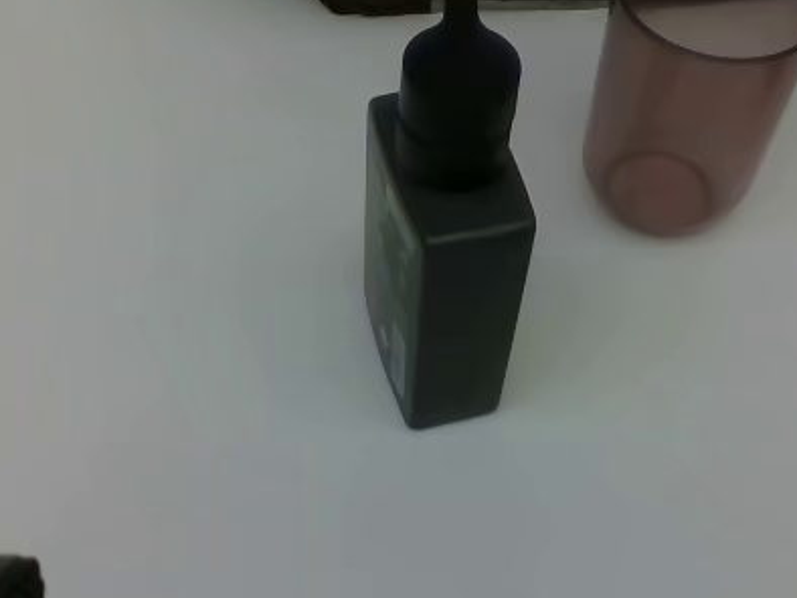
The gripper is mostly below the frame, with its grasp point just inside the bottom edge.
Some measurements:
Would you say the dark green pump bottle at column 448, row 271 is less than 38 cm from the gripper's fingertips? yes
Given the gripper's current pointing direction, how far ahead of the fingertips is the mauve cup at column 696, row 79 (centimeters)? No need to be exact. Looks like 28 cm.
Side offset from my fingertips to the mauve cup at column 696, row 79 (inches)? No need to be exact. That's 3 in right.
